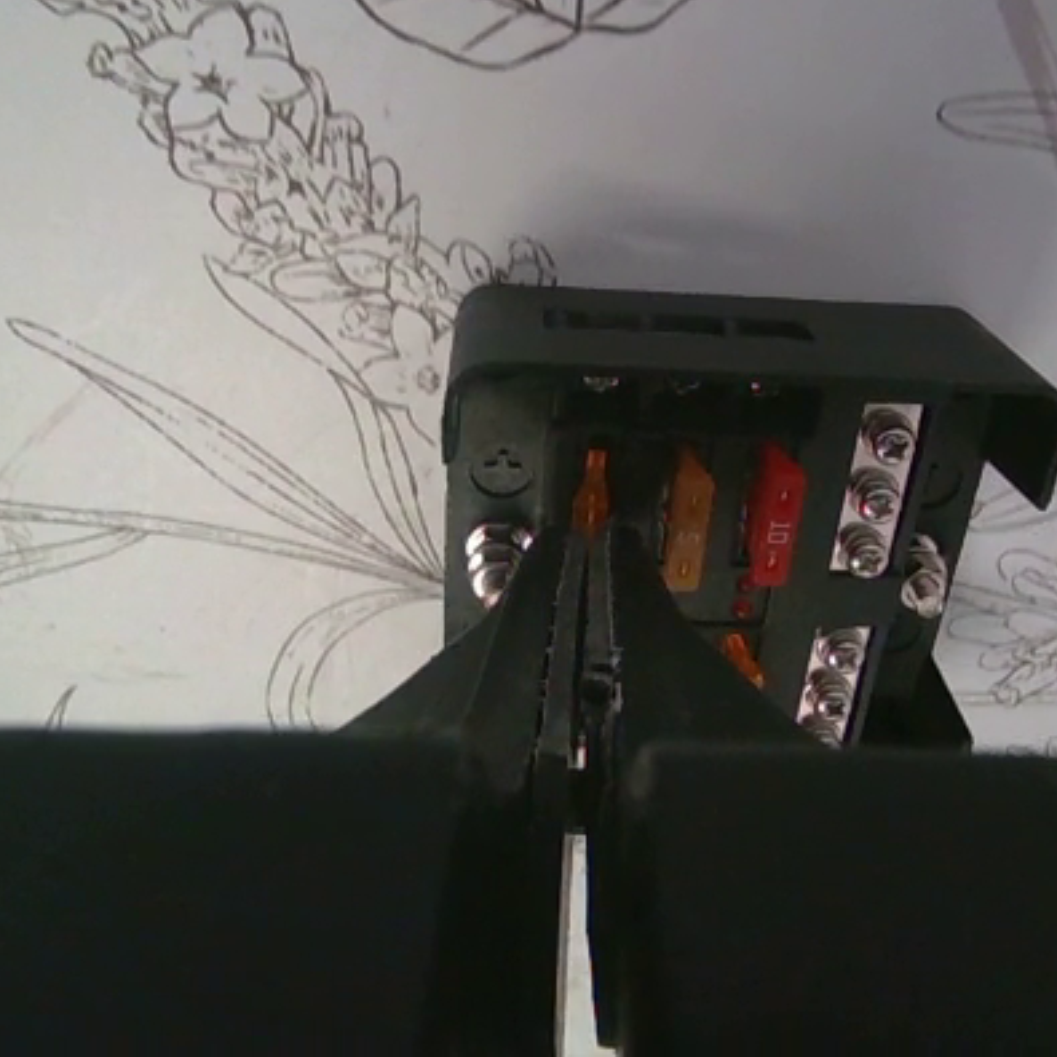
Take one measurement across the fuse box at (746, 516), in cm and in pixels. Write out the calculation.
Actual size ≈ 8.0 cm
Edges: (447, 502), (968, 528)
Size in pixels = √((968 − 447)² + (528 − 502)²) = 522 px
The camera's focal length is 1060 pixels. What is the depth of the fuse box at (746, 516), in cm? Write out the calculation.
Distance = focal length × actual size ÷ size in pixels = 1060 × 8.0 ÷ 522 = 16.2 cm
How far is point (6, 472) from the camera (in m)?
0.172
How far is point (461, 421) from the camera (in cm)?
14.3
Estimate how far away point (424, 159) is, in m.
0.156
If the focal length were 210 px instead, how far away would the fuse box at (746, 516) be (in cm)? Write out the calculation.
Distance = focal length × actual size ÷ size in pixels = 210 × 8.0 ÷ 522 = 3.2 cm
